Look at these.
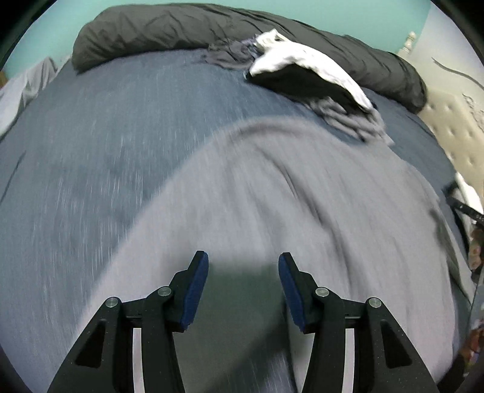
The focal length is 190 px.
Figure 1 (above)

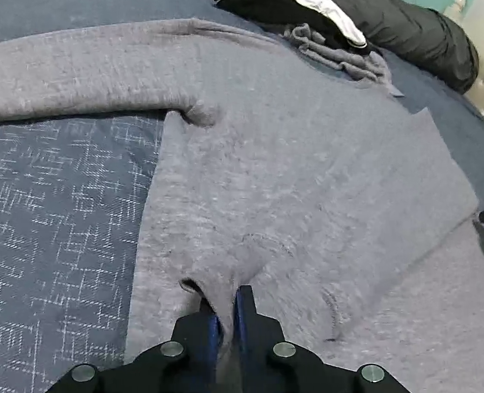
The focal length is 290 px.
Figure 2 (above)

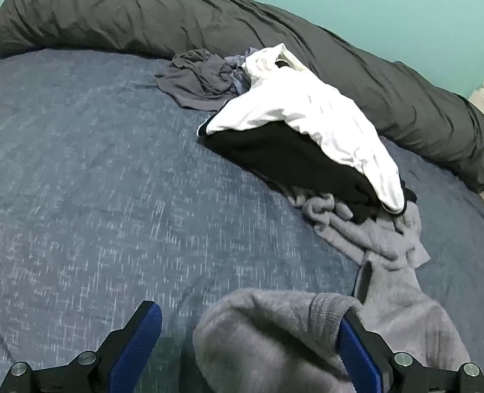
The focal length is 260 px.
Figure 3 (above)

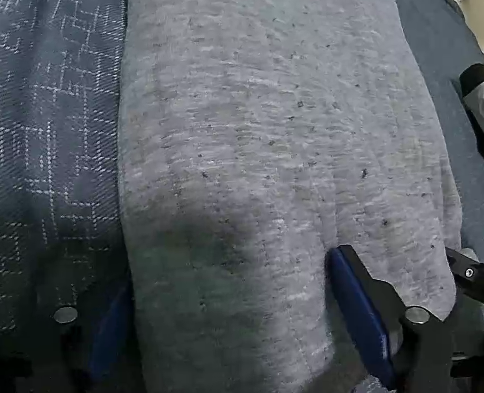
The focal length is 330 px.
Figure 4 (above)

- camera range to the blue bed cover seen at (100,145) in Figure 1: 0.21m
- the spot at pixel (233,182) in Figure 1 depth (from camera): 0.20m
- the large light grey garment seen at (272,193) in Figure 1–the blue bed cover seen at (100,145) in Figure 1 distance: 0.26m
